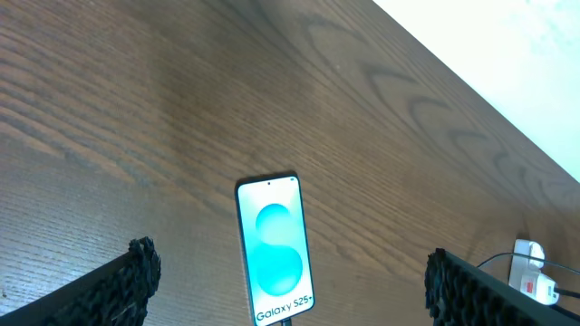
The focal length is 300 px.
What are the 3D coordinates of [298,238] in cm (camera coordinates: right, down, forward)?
(0.7, 8.6, 33.6)

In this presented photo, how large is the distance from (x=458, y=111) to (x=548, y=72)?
12.8cm

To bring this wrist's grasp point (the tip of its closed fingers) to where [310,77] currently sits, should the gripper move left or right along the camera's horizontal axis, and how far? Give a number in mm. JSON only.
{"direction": "right", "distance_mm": 23}

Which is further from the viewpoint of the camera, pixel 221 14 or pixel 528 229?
pixel 528 229

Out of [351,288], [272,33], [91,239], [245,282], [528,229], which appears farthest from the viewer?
[528,229]

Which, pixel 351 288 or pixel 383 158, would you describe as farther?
pixel 383 158

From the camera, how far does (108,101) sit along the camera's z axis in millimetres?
264

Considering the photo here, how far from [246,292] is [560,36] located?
50.3 centimetres

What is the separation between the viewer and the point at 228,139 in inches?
12.33

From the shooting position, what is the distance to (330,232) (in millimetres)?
367

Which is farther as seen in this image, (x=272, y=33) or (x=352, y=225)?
(x=352, y=225)

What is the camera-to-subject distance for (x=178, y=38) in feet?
0.97

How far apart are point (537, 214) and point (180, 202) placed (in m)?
0.71

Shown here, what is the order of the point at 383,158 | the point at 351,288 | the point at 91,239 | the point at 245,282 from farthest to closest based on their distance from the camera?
the point at 383,158
the point at 351,288
the point at 245,282
the point at 91,239

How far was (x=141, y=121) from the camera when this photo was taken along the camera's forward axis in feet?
0.90

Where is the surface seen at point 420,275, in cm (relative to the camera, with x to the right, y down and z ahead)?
(19.1, 16.9, 43.9)

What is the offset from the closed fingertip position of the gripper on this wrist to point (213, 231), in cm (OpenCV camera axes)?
(-8.0, 3.6, 20.6)

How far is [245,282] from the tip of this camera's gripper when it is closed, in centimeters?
24.3

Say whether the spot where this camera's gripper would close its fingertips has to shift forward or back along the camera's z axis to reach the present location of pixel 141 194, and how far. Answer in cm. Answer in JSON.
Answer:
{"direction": "forward", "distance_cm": 17.7}

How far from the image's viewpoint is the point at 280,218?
327 millimetres

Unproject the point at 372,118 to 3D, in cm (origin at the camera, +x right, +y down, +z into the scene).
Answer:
(11.2, -6.3, 40.9)

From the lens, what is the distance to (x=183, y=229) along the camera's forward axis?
28.8 centimetres

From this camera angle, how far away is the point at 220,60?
1.027 ft

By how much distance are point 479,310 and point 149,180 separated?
27.4 centimetres

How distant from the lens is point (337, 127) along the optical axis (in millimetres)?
380

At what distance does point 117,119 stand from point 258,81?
0.485 feet

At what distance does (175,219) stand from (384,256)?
0.28 meters
